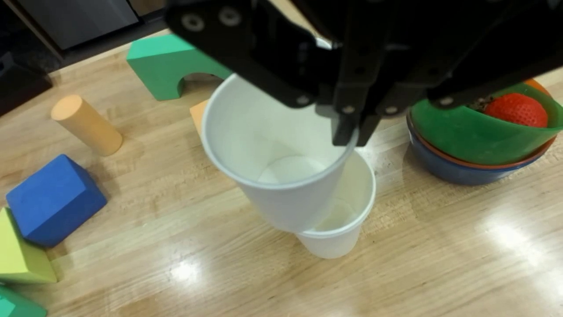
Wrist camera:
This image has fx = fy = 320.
* **the blue bowl near [459, 173] depth from viewpoint:** 0.30 meters
* **depth of the green arch near [165, 62]:** 0.42 meters
* **3D dist the spot at pixel [197, 64] to the green arch near [165, 62]:** 0.04 meters
* **camera-to-spot at pixel [197, 64] distance:** 0.42 meters
* **distance from camera to the spot at pixel [75, 216]:** 0.37 meters
* **range to the spot at pixel [77, 219]:** 0.37 meters
